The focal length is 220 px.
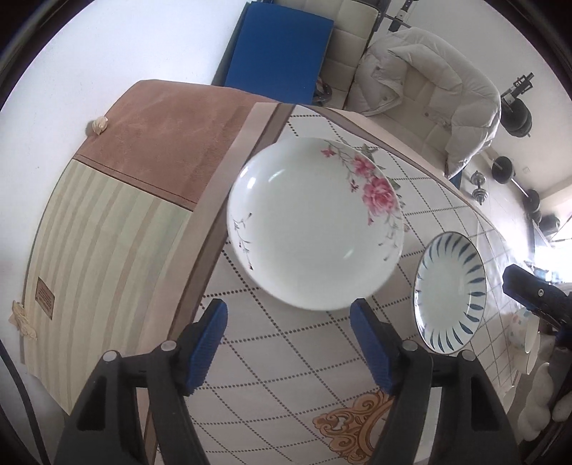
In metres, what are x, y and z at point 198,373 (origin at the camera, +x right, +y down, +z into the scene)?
(-0.035, 0.051, 0.070)

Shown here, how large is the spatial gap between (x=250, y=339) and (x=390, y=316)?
182 mm

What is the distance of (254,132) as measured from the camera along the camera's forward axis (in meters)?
0.284

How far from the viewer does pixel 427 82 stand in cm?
48.9

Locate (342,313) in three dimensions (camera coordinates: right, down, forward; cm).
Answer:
(6.7, 8.5, 25.2)

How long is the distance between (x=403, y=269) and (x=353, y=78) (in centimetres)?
78.7

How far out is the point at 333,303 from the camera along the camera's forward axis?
238 mm

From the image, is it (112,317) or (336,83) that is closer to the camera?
(112,317)

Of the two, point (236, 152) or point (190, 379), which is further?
point (236, 152)

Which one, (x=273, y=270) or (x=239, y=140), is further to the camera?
(x=239, y=140)

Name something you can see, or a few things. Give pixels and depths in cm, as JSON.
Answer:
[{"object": "table", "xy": [286, 393], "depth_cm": 22.4}]

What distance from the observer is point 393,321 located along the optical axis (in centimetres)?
25.6

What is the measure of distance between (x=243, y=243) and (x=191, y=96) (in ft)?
0.934

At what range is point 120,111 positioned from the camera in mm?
269

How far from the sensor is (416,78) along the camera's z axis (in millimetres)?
496

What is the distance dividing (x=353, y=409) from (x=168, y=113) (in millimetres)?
529

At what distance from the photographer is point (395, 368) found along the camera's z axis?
0.064m

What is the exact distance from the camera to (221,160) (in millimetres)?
273
